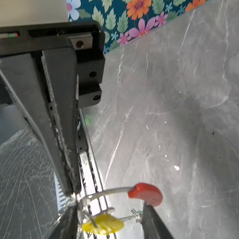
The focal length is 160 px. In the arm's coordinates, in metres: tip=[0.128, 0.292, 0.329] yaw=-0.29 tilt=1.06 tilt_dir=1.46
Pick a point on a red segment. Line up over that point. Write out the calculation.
Red segment: pixel (146, 193)
Going straight down, the gripper lands at: (151, 225)
Error right in the image ~ 0.020 m, after correcting for the viewing angle (in raw pixels, the point is left of the landing spot)
Error up in the image ~ 0.013 m
Image right, in the arm's axes = (cos(yaw), sin(yaw)) = (cos(-0.29), sin(-0.29)) = (0.958, -0.286)
Image up, in the arm's axes = (-sin(yaw), cos(yaw)) = (0.286, 0.958)
Move = error right * image right + error up * image up = 0.020 * (0.958, -0.286) + 0.013 * (0.286, 0.958) = (0.023, 0.007) m
New position = tip + move = (0.128, 0.292) + (0.023, 0.007) = (0.151, 0.299) m
Length of the move = sqrt(0.023**2 + 0.007**2) = 0.024 m
Already lined up (within 0.02 m)? 0.024 >= 0.02, so no
